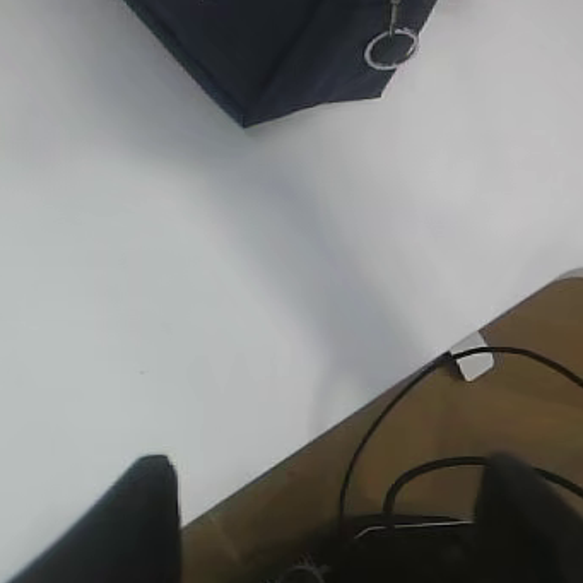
Prompt: Should the hand be moved left or right to match up with the bag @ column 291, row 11?
A. left
B. right
Response: A

Prompt: vertical offset, wrist-cam image, gripper line to the bag
A. 53mm down
B. 53mm up
Response: B

Prompt: Question for the scene: gripper goes 200mm ahead in its facing direction — is the bag still beyond it?
A. Yes
B. No
Response: A

